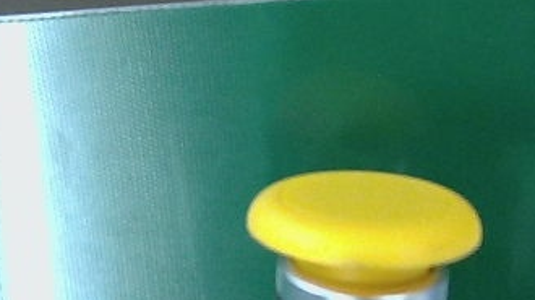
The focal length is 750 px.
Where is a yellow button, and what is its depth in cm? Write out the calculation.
Pixel: (360, 231)
Endpoints: (250, 232), (480, 232)
Span in pixels = 480 - 250 = 230 px
Actual span ~ 4.1 cm
Depth = focal length * actual span / span in pixels = 750 * 4.1 / 230 = 13.4 cm
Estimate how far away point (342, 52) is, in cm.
16.0
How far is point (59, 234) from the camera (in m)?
0.162
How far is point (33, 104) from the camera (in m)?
0.156
